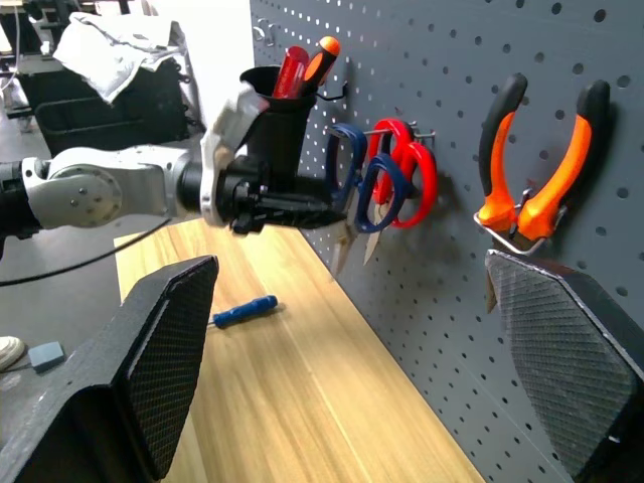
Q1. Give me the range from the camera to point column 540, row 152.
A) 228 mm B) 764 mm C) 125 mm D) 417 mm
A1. A)

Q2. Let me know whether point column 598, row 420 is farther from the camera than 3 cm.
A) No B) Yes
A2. B)

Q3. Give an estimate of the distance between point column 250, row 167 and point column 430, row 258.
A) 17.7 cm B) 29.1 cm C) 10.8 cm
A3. A)

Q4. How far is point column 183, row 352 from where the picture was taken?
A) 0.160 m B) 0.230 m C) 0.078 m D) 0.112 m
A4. C)

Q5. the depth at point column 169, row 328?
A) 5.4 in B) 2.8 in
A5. B)

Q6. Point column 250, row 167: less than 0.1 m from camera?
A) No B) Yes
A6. A)

